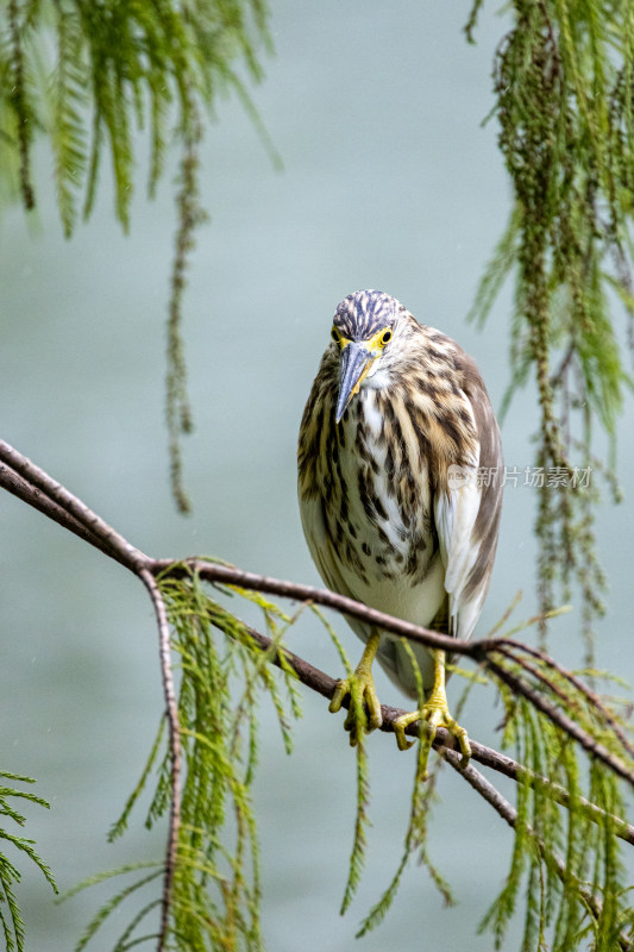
Q: What would you say the width of the bird at pixel [401, 496] is, in centimeters? Just the number.
A: 12.8
